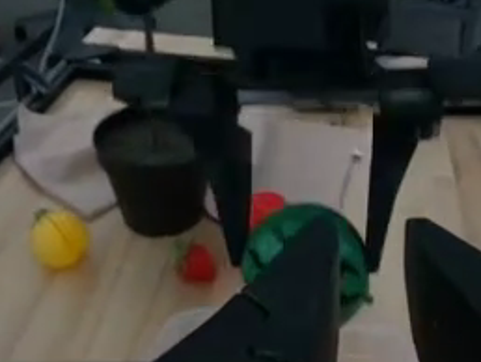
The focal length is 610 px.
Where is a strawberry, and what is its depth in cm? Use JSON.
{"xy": [198, 265], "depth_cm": 55.0}
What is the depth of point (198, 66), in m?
0.32
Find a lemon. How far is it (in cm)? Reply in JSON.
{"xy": [58, 232], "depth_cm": 54.0}
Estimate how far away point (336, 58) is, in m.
0.26
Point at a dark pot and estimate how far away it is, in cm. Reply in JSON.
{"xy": [146, 148], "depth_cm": 58.2}
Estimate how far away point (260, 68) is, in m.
0.28
